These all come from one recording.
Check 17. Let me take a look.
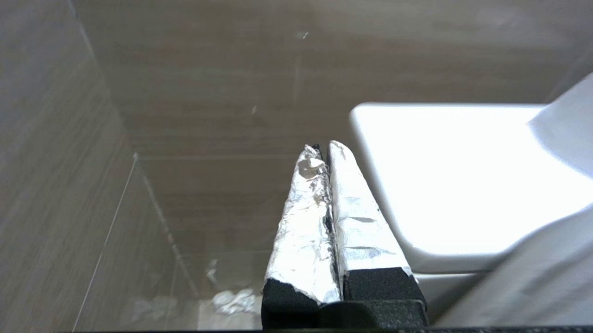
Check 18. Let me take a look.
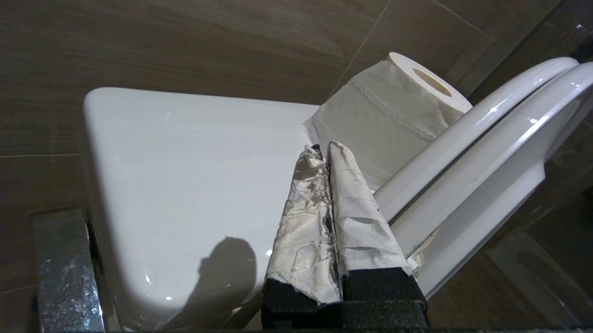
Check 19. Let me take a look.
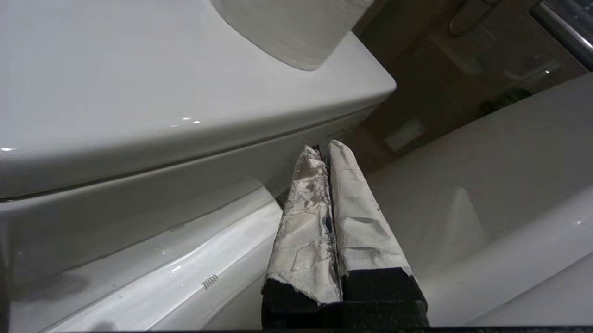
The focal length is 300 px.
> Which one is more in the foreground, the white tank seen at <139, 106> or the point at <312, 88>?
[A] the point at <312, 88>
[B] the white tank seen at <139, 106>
B
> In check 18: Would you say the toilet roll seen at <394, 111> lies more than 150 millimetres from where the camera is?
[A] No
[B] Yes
B
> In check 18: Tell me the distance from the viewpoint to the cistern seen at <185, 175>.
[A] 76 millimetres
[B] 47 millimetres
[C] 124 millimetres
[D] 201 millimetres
D
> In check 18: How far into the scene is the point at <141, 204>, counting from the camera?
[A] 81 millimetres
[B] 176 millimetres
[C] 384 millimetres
B
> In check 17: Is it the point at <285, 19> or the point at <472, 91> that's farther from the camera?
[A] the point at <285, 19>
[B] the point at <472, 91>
B
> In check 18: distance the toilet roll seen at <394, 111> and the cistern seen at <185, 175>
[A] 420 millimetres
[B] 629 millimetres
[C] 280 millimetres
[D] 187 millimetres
D
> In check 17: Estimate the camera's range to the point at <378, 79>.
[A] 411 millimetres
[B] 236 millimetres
A
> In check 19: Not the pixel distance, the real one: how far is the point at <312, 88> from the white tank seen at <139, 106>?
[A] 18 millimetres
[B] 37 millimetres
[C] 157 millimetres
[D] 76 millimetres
C
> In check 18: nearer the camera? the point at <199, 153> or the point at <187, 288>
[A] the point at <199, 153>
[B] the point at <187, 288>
B
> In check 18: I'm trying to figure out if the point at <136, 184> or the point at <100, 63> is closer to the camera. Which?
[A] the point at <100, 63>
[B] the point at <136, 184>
B
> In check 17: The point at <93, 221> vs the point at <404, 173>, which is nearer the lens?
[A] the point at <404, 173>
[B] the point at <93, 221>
A
